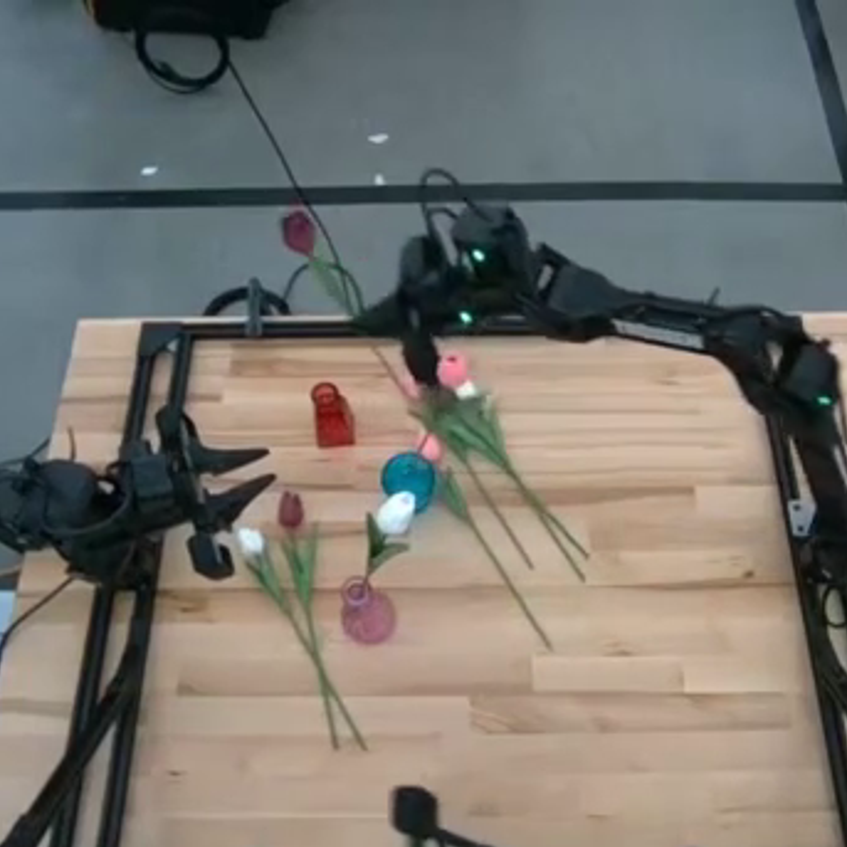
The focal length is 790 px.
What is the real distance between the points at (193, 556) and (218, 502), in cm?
5.9
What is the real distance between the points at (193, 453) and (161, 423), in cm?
5.0
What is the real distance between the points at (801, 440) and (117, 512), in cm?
70.2
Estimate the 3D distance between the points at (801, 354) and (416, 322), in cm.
40.0
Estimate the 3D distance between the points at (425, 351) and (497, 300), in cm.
10.0
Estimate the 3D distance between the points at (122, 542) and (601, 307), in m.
0.55
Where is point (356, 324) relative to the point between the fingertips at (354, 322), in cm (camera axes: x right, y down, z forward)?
0.4, 0.4, -0.5
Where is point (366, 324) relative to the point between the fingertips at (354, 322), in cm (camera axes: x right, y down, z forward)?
1.6, 0.4, -1.0
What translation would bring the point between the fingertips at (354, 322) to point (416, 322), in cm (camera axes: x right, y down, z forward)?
7.4, 0.6, -3.9
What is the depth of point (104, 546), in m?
0.80
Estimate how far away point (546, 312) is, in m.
0.82
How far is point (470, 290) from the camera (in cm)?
85.6
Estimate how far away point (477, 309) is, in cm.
86.0
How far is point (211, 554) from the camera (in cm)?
77.2
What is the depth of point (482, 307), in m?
0.86
